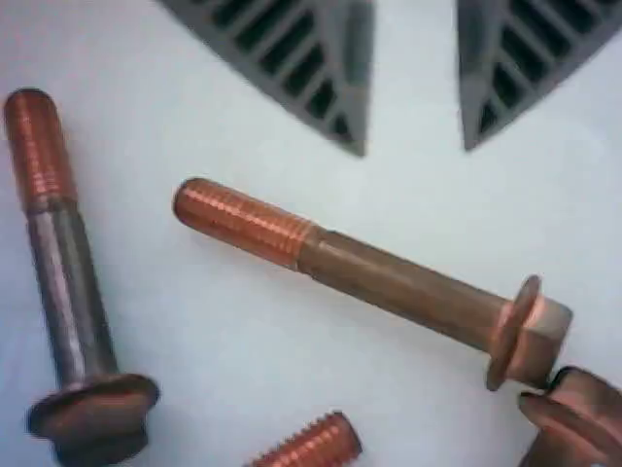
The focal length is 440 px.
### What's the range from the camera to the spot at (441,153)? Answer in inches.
Around 6.8 in.

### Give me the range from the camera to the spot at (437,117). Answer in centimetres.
Around 16.7 cm.

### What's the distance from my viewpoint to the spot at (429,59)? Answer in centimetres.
Around 15.8 cm.

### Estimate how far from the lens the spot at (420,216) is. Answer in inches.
Around 7.1 in.

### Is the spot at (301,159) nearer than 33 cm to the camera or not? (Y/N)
Y.

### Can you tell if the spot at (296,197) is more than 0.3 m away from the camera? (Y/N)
N.

